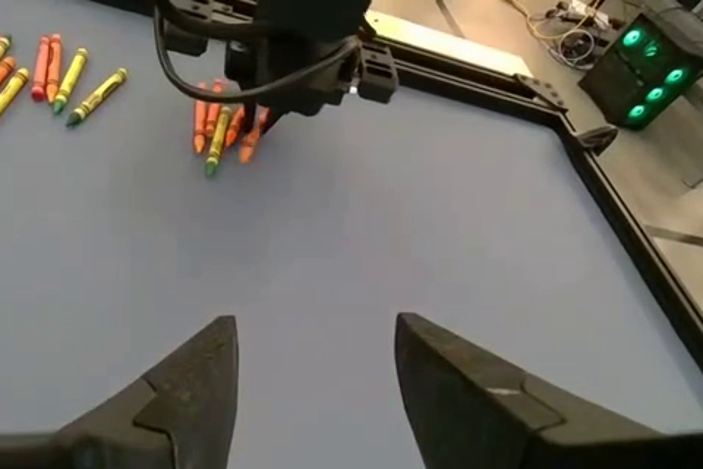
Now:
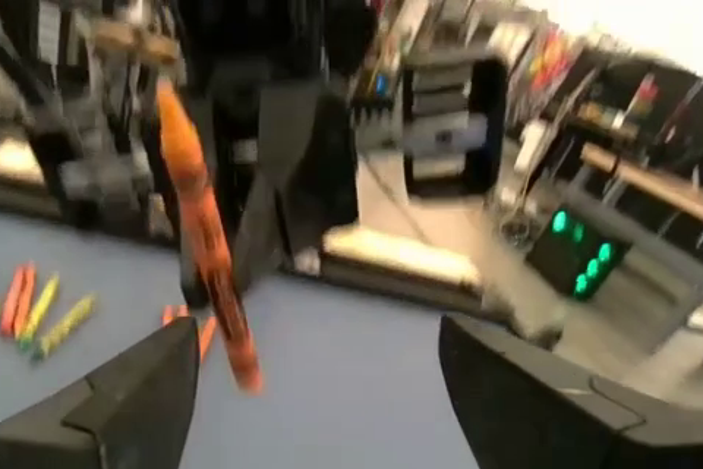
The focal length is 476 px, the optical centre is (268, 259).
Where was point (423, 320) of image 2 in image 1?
[468, 120]
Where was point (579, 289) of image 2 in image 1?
[633, 116]
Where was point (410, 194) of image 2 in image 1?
out of view
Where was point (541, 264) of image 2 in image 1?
[596, 88]
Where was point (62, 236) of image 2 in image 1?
[82, 6]
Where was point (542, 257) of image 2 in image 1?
[600, 79]
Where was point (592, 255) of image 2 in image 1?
[658, 80]
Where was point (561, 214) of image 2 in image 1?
[636, 27]
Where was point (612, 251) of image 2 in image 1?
[684, 75]
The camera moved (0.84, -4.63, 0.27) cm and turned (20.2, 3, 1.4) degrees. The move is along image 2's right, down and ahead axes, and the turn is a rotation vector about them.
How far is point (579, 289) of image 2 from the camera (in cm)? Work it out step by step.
In image 1: (633, 116)
Lens distortion: small
Corrected for the turn = (633, 116) rotated by (-20.2, -3, -1.4) degrees = (579, 282)
Disparity in y = 282 - 289 = -7 px, too small to triangulate
Estimated depth ≈ 305.3 cm
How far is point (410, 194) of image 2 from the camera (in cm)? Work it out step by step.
In image 1: out of view, so can't triangulate
Estimated depth ≈ 19.2 cm
